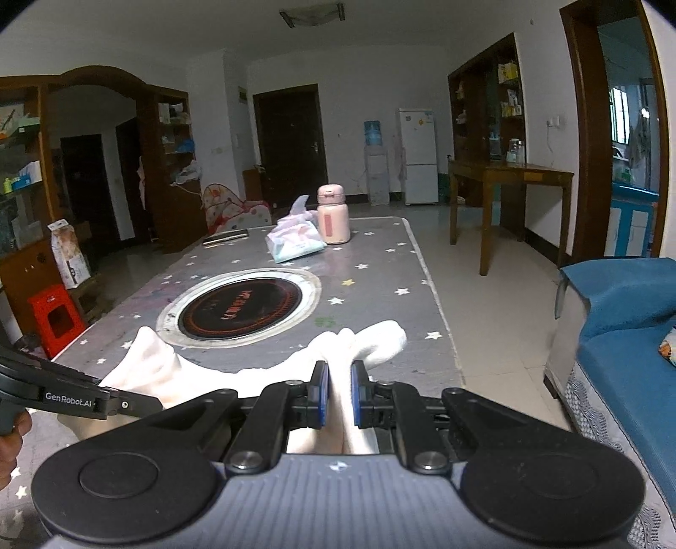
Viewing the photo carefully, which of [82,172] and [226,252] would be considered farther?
[82,172]

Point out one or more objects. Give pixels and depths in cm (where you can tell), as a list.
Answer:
- garment (363,342): 16.3 cm
- blue sofa (625,346)
- red stool (55,317)

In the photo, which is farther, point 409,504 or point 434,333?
point 434,333

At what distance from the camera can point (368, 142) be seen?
432.0 centimetres

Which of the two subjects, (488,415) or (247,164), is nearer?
(488,415)

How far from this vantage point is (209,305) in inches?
22.25

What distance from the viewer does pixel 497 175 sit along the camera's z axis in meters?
1.768

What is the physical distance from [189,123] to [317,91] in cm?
194.1

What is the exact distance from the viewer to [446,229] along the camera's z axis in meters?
3.152

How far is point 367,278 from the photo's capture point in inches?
23.08

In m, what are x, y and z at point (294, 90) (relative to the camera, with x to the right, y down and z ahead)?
(-0.664, -3.091, 4.059)

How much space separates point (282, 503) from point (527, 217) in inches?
123.65

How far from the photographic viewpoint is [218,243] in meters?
0.972

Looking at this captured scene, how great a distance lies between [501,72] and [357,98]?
234.1cm

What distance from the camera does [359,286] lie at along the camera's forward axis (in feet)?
1.849

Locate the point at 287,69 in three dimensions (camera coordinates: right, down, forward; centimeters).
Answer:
(-76.2, -341.0, 388.6)

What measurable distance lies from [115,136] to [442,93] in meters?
5.030

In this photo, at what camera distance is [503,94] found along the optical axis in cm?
252.7
